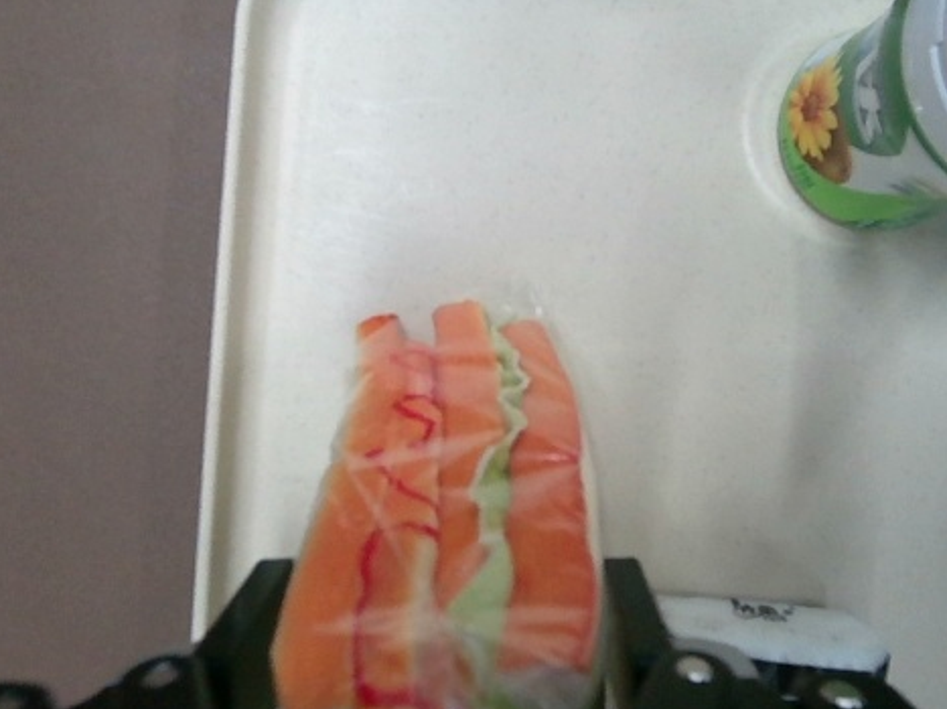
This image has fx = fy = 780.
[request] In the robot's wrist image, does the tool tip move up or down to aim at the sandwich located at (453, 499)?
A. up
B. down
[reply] A. up
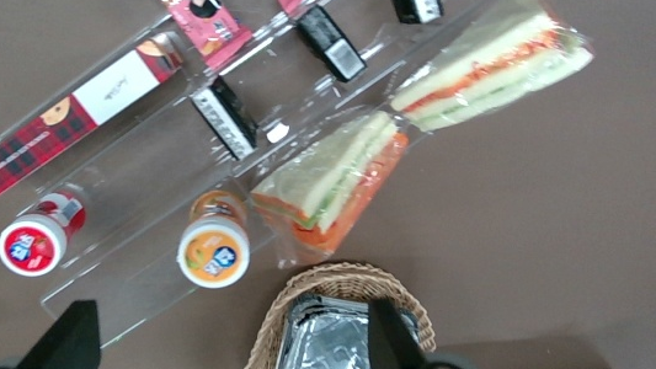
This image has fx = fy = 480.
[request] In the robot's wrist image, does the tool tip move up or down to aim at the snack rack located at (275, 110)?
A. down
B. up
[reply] B. up
